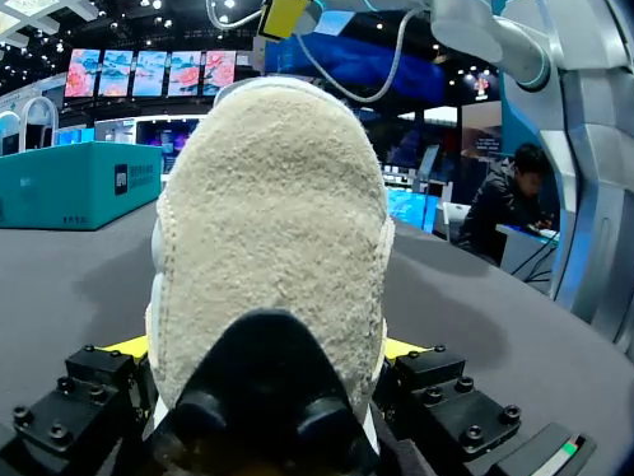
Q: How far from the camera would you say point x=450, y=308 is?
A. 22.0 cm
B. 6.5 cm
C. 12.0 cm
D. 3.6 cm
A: A
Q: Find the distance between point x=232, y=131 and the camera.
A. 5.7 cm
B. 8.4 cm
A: A
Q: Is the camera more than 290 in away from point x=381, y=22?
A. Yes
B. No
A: B
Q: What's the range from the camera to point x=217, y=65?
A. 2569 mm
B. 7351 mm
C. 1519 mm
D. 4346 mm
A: D
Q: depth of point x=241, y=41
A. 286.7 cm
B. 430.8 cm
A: B
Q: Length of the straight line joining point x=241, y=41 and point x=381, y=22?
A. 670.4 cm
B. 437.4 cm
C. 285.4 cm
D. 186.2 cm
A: C
